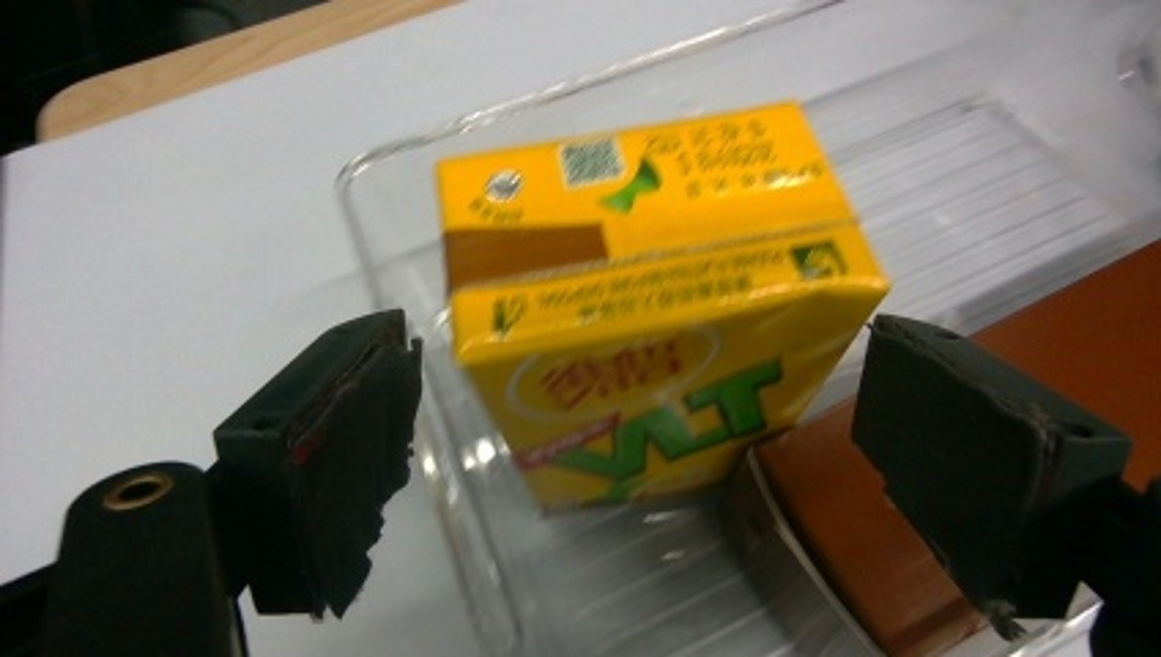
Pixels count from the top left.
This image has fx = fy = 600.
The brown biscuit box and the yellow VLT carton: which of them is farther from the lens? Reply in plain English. The brown biscuit box sits farther back.
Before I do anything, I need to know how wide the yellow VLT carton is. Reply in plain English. Maybe 6.1 cm.
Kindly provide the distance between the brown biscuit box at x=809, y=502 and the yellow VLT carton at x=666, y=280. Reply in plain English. Approximately 6.5 cm.
